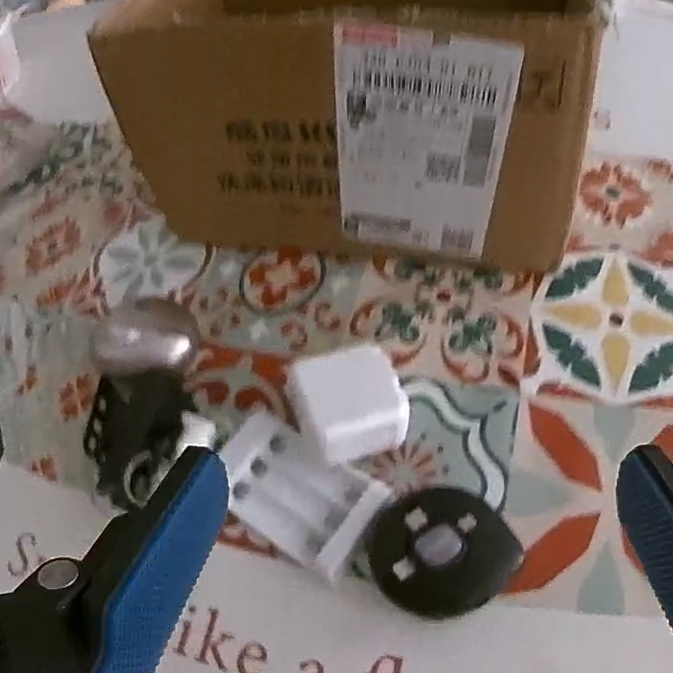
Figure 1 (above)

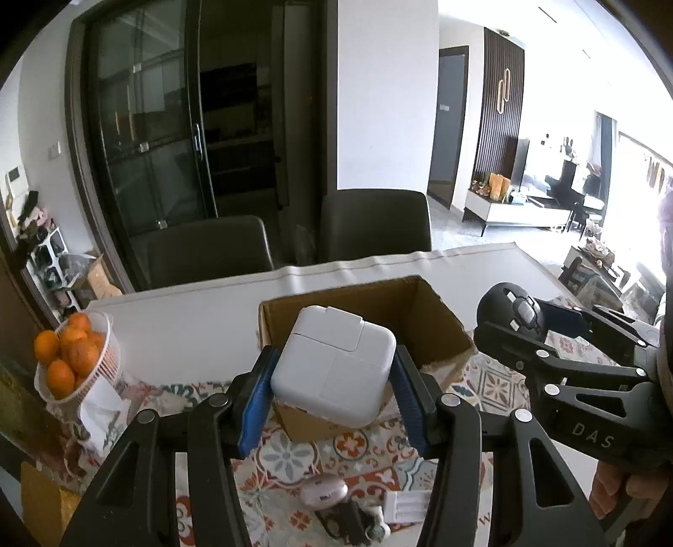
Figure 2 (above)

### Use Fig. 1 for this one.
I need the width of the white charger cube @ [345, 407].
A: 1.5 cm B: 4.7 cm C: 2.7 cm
B: 4.7 cm

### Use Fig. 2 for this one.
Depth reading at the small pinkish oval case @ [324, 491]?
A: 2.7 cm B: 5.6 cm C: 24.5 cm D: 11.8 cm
C: 24.5 cm

